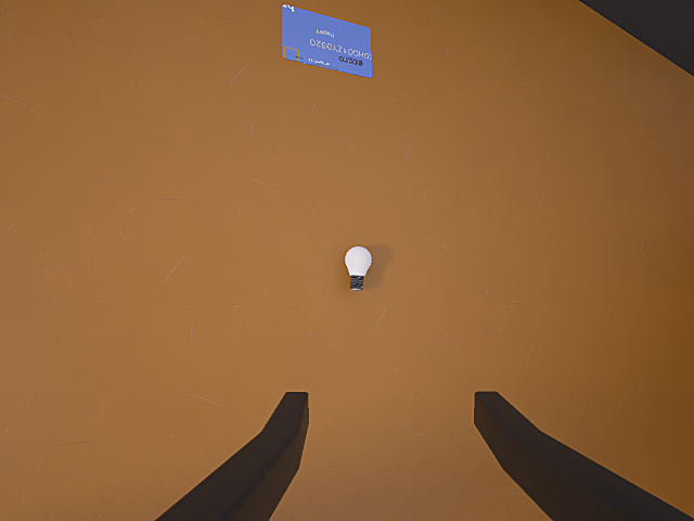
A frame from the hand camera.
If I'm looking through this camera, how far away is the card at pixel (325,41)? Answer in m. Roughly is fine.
It's about 0.34 m away.
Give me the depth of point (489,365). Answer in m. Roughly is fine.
It's roughly 0.35 m from the lens.
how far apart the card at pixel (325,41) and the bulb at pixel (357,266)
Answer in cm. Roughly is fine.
Close to 21 cm.
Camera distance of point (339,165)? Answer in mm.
About 325 mm from the camera.
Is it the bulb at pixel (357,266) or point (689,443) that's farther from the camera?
Probably point (689,443).
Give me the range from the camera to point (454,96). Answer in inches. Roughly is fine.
That's 15 in.
